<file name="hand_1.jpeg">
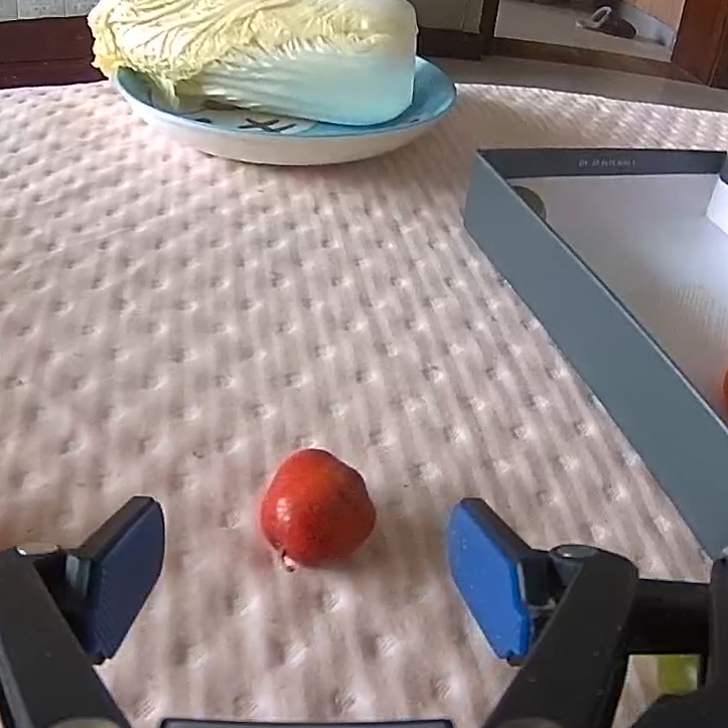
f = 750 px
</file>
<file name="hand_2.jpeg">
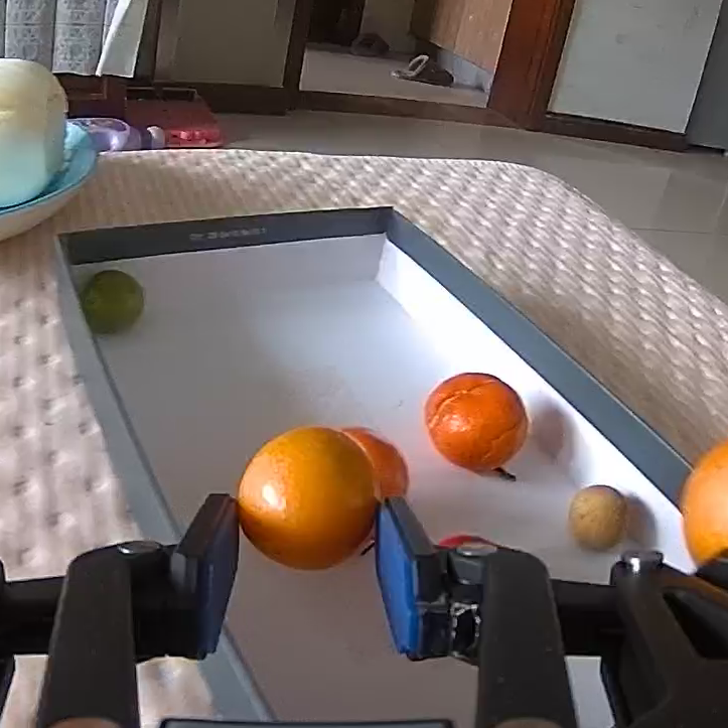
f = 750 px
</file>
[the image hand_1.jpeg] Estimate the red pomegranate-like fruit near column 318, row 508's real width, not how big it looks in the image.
31 mm
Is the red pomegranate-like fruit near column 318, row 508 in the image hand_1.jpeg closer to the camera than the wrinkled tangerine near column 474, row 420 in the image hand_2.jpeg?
Yes
